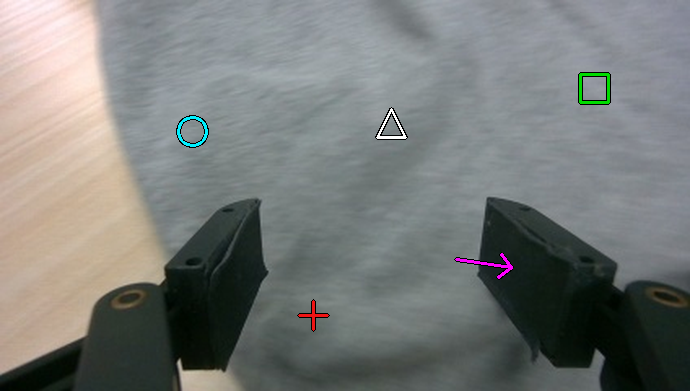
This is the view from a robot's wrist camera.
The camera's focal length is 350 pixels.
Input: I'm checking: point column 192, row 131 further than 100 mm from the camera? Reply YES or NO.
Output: YES
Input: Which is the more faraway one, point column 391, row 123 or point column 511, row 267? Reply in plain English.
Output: As for point column 391, row 123 and point column 511, row 267, the farther away is point column 391, row 123.
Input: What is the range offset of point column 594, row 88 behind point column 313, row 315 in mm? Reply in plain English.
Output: From the camera, point column 594, row 88 is more distant than point column 313, row 315 by 45 mm.
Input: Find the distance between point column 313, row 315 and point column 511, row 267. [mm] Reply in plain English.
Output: The distance from point column 313, row 315 to point column 511, row 267 is 64 mm.
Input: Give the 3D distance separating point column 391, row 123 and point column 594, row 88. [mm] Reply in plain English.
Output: The estimated distance from point column 594, row 88 to point column 391, row 123 is 97 mm.
